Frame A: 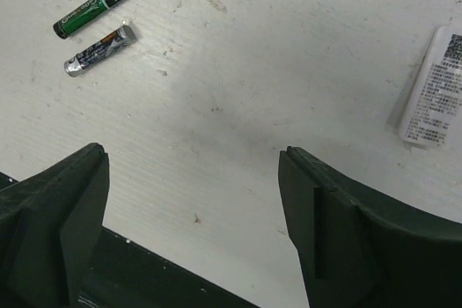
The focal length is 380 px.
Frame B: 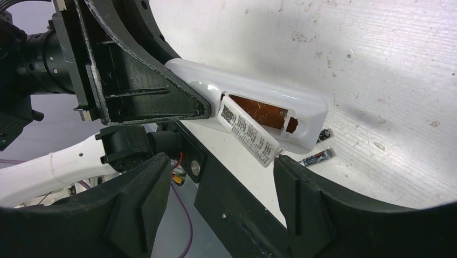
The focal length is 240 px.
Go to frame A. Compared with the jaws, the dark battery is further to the left in the image.
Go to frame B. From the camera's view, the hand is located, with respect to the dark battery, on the left.
